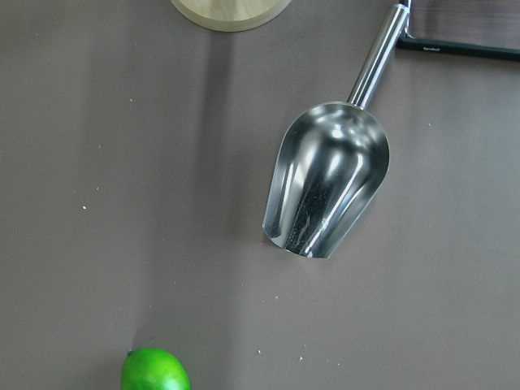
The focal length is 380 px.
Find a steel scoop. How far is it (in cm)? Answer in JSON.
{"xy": [331, 166], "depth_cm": 34.5}
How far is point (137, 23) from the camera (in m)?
0.386
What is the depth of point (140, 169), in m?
0.379
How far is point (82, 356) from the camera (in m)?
0.372
